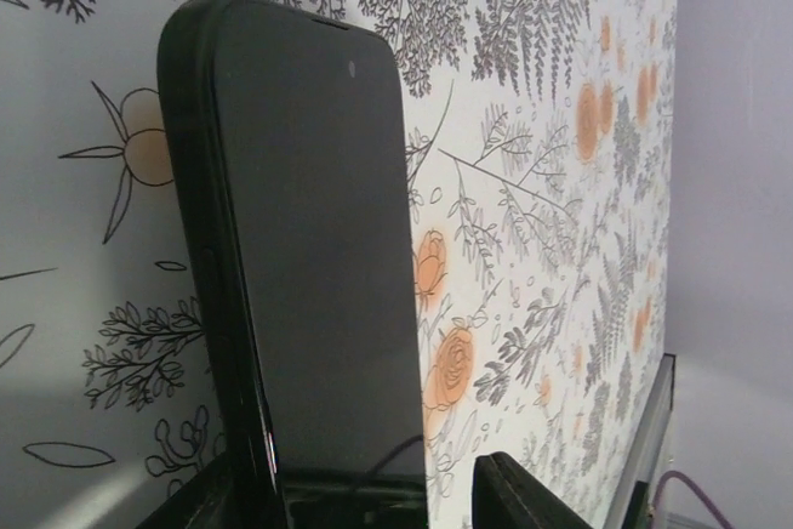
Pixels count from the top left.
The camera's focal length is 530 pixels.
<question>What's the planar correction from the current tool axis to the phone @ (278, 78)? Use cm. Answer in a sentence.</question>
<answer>You'd move 1.3 centimeters left and 6.7 centimeters up.</answer>
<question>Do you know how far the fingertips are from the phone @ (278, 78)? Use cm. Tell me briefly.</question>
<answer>Close to 6.9 centimeters.</answer>
